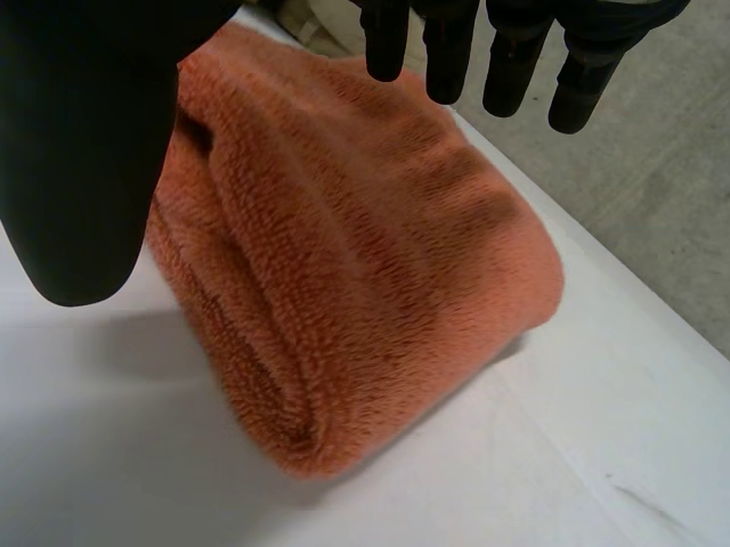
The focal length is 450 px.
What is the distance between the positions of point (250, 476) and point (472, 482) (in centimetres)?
8.2

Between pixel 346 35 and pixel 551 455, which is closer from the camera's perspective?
pixel 551 455

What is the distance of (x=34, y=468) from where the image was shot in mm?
104

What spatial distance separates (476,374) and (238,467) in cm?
12.5

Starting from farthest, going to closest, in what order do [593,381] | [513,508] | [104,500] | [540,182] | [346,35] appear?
[540,182] > [346,35] > [593,381] > [513,508] > [104,500]

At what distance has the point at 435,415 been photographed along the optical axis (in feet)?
0.582

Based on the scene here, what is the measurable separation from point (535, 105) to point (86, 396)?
787 millimetres

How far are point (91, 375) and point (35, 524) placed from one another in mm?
37

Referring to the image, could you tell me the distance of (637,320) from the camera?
450 mm

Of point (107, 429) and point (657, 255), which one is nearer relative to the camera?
point (107, 429)

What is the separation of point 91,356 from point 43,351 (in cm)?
1.2

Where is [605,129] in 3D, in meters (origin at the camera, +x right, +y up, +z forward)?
(0.370, 0.213, 0.676)

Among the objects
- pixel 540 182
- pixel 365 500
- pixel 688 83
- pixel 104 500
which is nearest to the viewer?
pixel 104 500

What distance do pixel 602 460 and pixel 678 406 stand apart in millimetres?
163

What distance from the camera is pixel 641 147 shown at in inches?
25.39

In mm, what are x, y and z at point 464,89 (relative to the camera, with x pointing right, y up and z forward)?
(192, 334, 828)

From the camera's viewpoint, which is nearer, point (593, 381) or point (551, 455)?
point (551, 455)

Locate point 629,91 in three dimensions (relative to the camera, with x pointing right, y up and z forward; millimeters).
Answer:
(394, 262, 654)

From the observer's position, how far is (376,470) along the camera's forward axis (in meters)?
0.146

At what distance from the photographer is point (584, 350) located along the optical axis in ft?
1.014

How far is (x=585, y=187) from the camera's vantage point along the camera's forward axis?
27.48 inches

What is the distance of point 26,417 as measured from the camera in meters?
0.110

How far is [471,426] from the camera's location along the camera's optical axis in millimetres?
184
